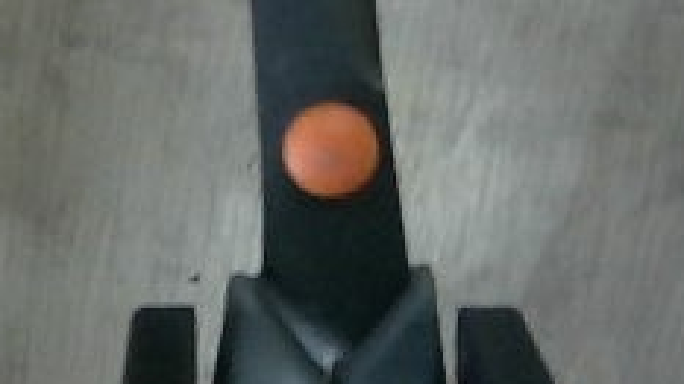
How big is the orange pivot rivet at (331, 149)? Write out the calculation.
True span ≈ 1.0 cm
Opposite edges: (283, 149), (380, 149)
Span in pixels = 380 − 283 = 97 px
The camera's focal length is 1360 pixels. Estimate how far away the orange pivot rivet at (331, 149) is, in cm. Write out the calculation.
Depth = focal length × true span ÷ span in pixels = 1360 × 1.0 ÷ 97 = 14.0 cm
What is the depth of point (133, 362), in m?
0.145
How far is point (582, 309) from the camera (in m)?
0.206
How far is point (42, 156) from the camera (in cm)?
20.8
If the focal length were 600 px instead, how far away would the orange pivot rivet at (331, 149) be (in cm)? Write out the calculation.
Depth = focal length × true span ÷ span in pixels = 600 × 1.0 ÷ 97 = 6.2 cm
